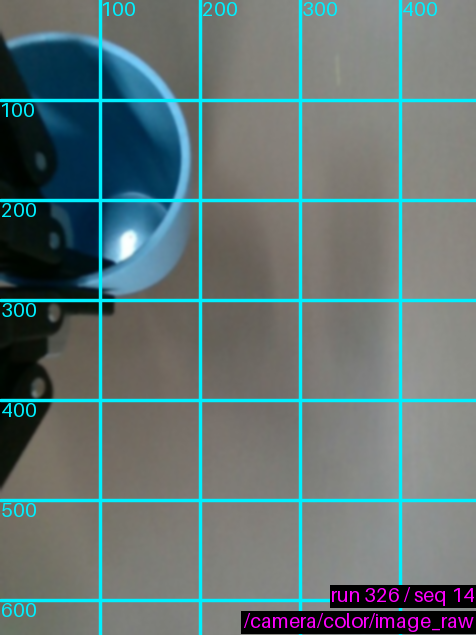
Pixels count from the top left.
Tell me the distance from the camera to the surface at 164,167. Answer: 19.7cm
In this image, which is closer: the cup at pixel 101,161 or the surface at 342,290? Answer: the cup at pixel 101,161
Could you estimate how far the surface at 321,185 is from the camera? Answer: 26.6cm
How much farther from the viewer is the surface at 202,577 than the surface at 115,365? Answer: 5.8cm
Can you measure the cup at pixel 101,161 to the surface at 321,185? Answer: 13.0cm
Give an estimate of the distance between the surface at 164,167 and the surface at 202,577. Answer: 36.8cm
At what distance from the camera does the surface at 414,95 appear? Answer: 23.7cm
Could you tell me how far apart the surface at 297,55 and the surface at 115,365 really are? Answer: 24.5cm
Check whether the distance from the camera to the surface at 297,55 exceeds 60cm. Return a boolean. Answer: false
